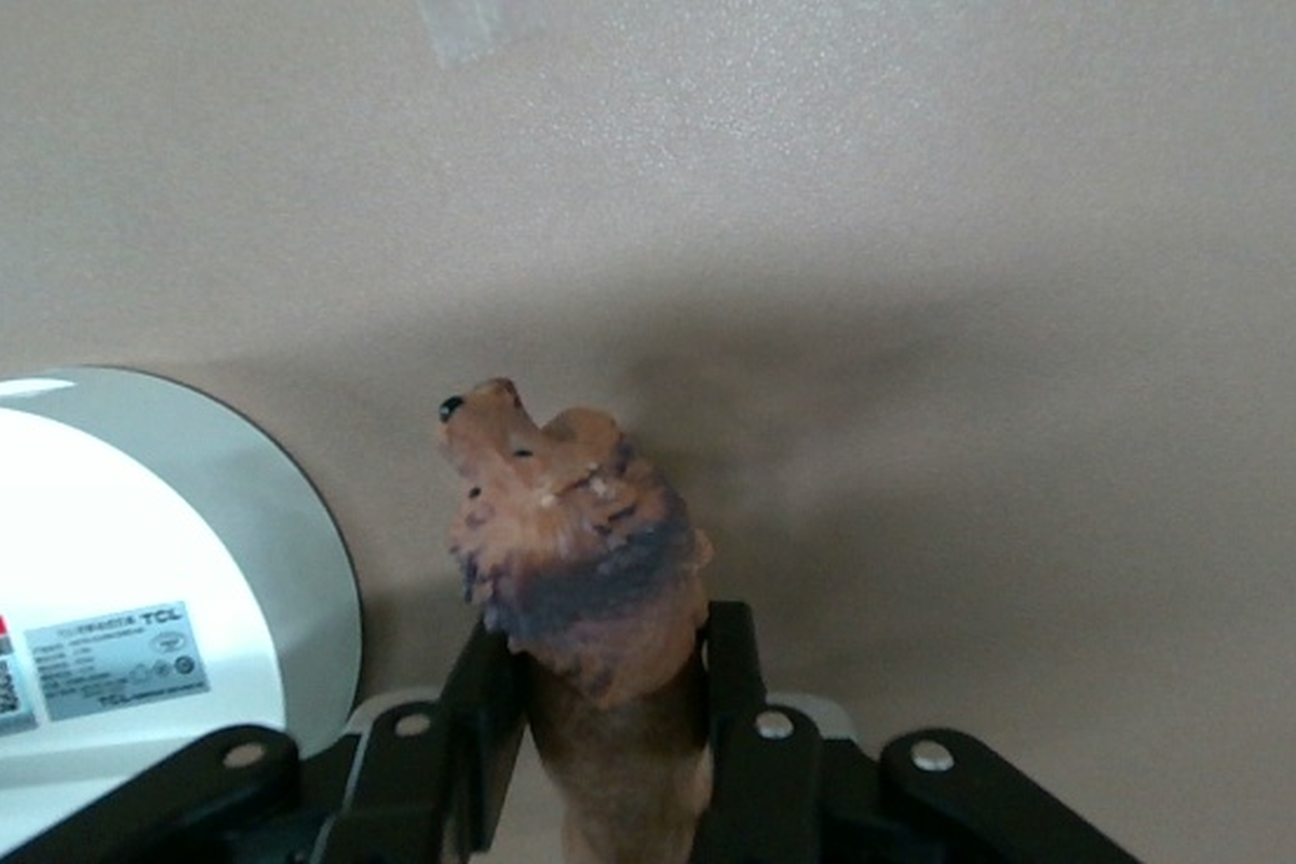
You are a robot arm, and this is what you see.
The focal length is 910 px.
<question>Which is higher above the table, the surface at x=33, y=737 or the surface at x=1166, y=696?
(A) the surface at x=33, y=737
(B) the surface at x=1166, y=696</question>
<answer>A</answer>
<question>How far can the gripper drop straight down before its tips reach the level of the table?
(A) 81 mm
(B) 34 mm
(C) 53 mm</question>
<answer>B</answer>
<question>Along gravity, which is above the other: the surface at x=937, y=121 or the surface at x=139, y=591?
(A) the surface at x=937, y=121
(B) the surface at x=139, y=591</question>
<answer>B</answer>
